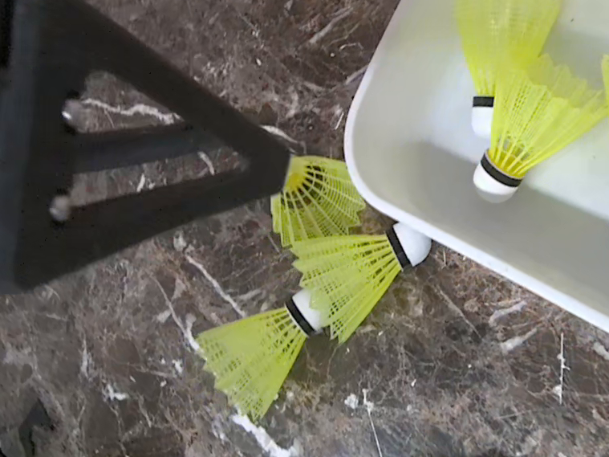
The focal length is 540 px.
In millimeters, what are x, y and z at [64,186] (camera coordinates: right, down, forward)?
(-54, -9, 143)

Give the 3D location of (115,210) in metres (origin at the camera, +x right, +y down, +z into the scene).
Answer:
(-0.047, -0.004, 0.157)

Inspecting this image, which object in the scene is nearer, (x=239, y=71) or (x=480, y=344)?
(x=480, y=344)

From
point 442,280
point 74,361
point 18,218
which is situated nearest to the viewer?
point 18,218

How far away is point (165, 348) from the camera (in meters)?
0.452

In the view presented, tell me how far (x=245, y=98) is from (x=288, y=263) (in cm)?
14.2

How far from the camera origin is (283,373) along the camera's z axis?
355mm

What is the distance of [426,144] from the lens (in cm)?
34.6

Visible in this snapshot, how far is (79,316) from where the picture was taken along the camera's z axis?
0.522 metres

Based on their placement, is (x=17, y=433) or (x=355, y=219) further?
(x=17, y=433)

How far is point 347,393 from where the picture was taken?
1.135 feet

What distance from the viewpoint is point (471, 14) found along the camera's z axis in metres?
0.294

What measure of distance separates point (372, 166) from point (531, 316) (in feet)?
0.398

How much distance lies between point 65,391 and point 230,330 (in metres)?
0.230

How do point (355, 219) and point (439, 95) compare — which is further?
point (355, 219)

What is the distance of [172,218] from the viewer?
16.4 centimetres

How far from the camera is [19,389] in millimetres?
548

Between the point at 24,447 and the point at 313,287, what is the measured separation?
35.0 centimetres

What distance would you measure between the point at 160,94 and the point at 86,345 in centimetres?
40.4

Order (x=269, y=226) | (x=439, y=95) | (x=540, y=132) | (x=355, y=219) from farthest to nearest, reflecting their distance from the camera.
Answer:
(x=269, y=226) → (x=355, y=219) → (x=439, y=95) → (x=540, y=132)

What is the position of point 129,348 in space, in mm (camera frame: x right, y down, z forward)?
(-134, 91, 476)

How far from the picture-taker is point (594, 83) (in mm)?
286

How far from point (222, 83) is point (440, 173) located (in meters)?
0.227
